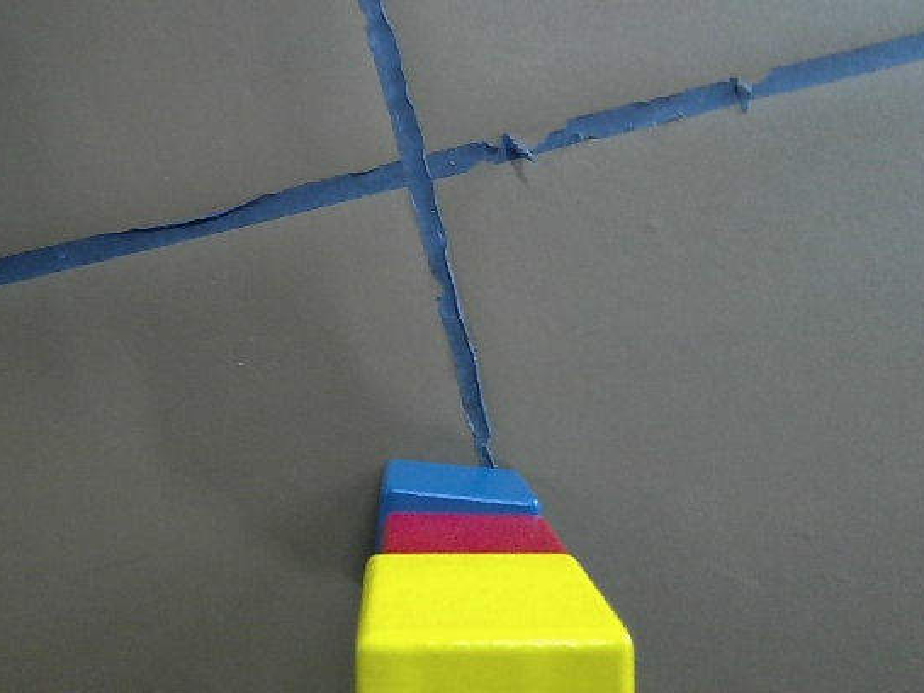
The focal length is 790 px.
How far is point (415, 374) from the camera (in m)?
0.291
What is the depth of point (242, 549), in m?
0.288
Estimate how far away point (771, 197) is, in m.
0.296
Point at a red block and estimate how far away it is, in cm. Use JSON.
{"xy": [411, 532], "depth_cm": 21.4}
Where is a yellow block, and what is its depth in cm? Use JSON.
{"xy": [454, 624], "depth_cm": 16.0}
